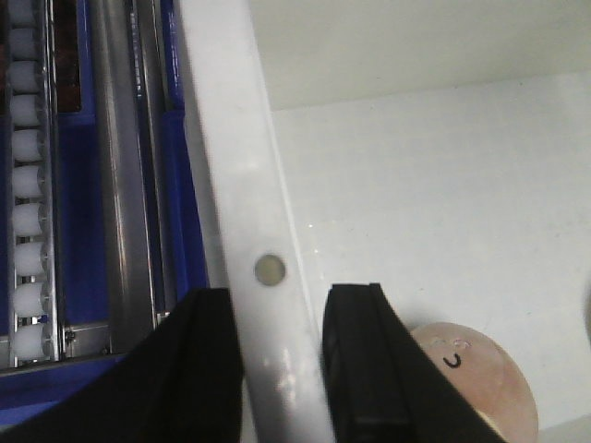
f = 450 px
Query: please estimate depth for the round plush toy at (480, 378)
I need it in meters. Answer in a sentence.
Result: The range from the camera to the round plush toy at (480, 378) is 0.231 metres.
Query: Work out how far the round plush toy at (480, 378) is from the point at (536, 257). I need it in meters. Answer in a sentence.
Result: The 3D distance between the round plush toy at (480, 378) and the point at (536, 257) comes to 0.156 metres.
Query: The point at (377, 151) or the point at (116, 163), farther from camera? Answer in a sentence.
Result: Of the point at (377, 151) and the point at (116, 163), the one sitting further away is the point at (116, 163).
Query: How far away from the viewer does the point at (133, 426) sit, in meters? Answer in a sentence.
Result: Seen from the camera, the point at (133, 426) lies at a depth of 0.064 metres.
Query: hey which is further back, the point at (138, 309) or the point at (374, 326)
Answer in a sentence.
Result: Of the two, the point at (138, 309) and the point at (374, 326), the farther is the point at (138, 309).
